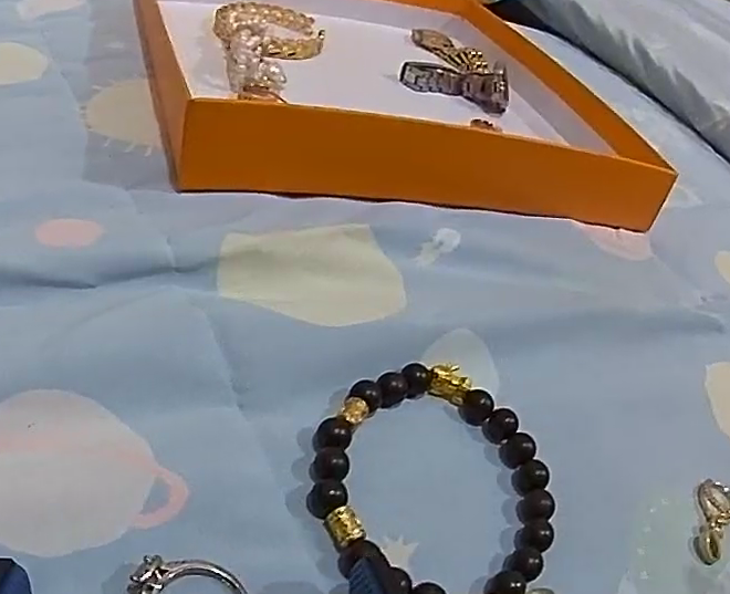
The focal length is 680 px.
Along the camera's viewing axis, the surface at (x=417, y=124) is 21.4 cm out.
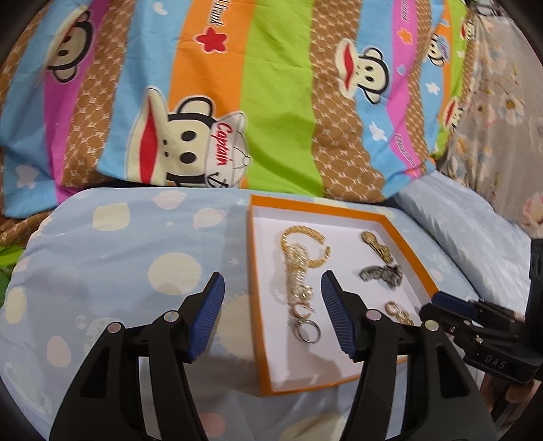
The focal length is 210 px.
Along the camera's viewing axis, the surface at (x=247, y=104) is 32.5 cm out.
